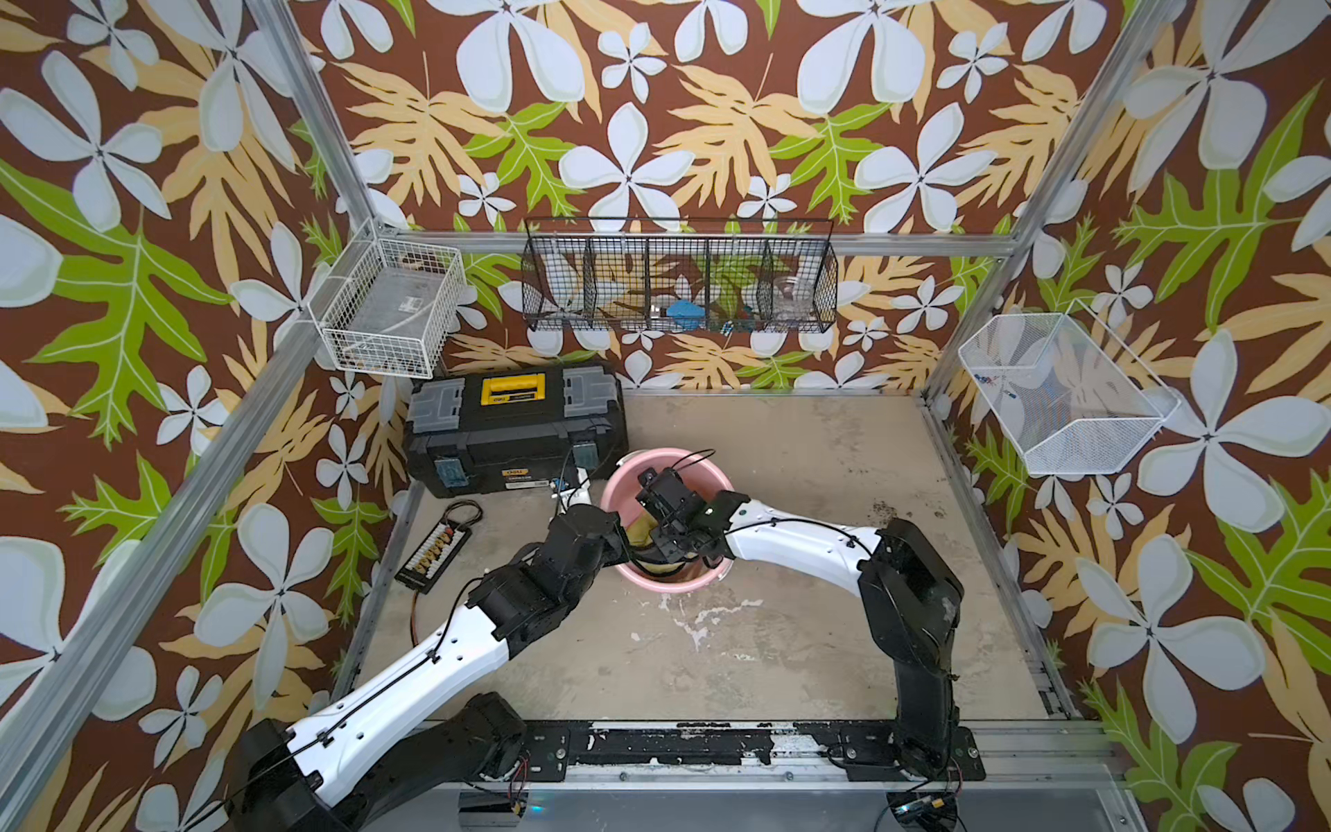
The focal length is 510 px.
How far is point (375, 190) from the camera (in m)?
0.889
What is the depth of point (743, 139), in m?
0.828
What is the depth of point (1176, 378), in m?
0.653
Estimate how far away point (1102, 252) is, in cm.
78.0
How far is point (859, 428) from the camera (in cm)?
117.3
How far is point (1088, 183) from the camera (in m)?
0.818
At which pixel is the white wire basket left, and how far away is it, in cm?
(389, 306), 87.8 cm
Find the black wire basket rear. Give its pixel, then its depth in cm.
(604, 273), 99.2 cm
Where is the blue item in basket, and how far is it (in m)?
(685, 313), 0.962 m
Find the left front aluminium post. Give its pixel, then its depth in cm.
(136, 579), 49.4 cm
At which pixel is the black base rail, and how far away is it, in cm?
(871, 749), 76.0 cm
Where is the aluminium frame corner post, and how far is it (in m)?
(1077, 145), 0.812 m
